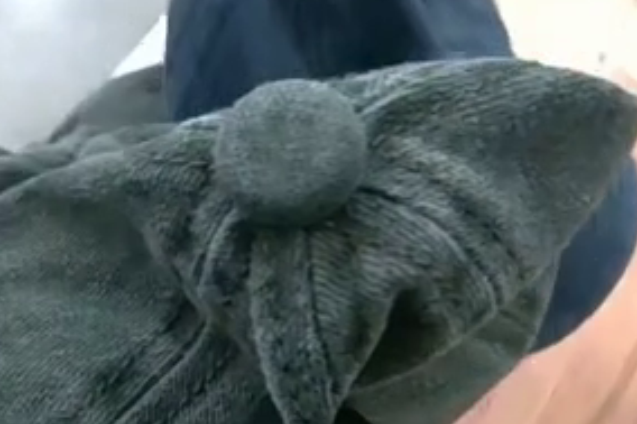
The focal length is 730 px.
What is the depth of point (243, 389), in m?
0.10
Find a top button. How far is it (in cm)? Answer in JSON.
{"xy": [290, 146], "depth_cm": 9.4}
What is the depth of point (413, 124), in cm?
9.8
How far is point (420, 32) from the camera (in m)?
0.24
